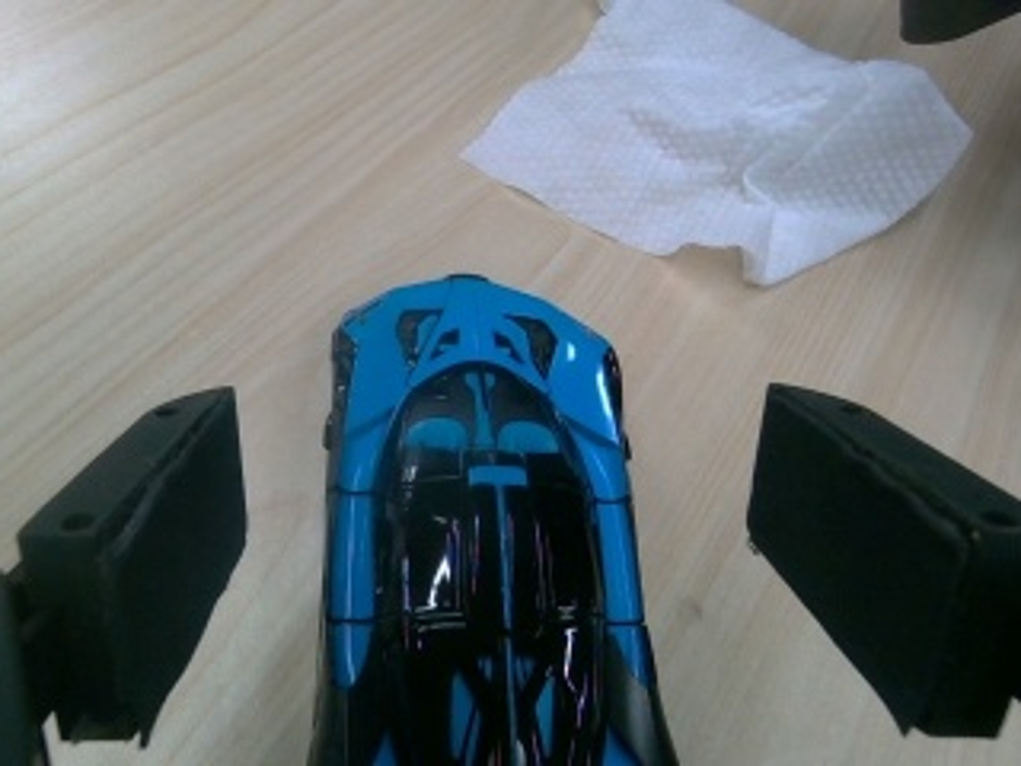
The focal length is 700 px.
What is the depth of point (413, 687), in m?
0.12
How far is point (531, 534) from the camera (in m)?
0.13
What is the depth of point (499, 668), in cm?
11.9
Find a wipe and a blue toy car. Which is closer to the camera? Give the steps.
Wipe: pixel (706, 135), depth ≈ 21.4 cm
Blue toy car: pixel (489, 668), depth ≈ 11.9 cm
Depths: 11.9 < 21.4
Answer: blue toy car
